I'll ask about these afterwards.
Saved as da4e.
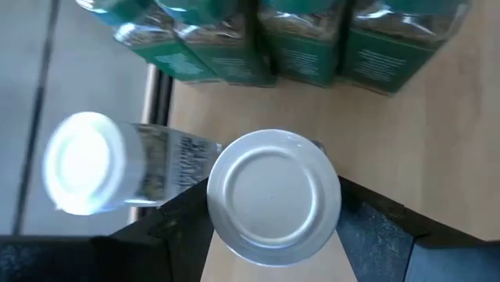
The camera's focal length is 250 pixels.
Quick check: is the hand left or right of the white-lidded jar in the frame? right
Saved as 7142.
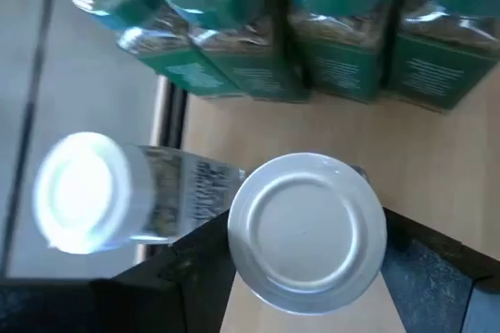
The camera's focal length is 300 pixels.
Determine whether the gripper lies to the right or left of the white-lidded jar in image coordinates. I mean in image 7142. right
